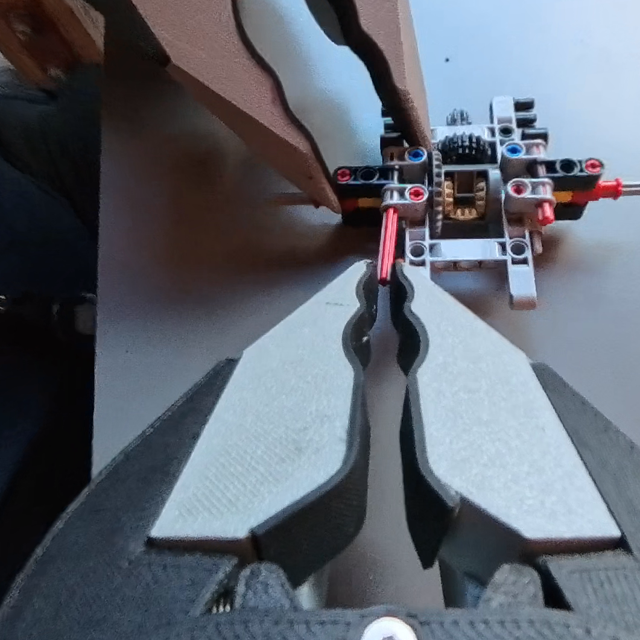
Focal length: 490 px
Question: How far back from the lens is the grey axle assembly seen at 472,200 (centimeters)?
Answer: roughly 15.8 centimeters

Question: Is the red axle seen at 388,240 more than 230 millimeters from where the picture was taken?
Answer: no

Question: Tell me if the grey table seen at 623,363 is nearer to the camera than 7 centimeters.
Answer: no

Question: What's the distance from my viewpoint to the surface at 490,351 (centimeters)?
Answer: roughly 9.5 centimeters

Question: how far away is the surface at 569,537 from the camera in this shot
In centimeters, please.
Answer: roughly 6.1 centimeters

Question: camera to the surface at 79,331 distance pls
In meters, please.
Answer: roughly 0.233 meters

